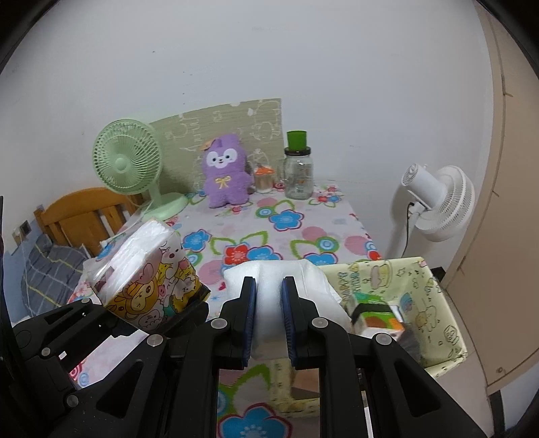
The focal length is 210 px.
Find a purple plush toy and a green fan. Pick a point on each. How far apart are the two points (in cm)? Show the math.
Purple plush toy: pixel (227, 183), depth ~ 55.6 cm
Green fan: pixel (126, 154), depth ~ 40.0 cm
Gap across the image ~ 24.5 cm
Depth gap = 55.6 - 40.0 = 15.6 cm
Distance = sqrt(gap across the image**2 + depth gap**2) = sqrt(24.5**2 + 15.6**2) = 29.0 cm
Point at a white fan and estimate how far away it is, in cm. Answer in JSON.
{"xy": [442, 210], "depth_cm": 49.2}
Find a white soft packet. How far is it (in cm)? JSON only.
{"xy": [313, 286], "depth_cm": 13.9}
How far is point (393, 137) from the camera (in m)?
0.589
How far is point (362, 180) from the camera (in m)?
0.691
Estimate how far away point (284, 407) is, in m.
0.113
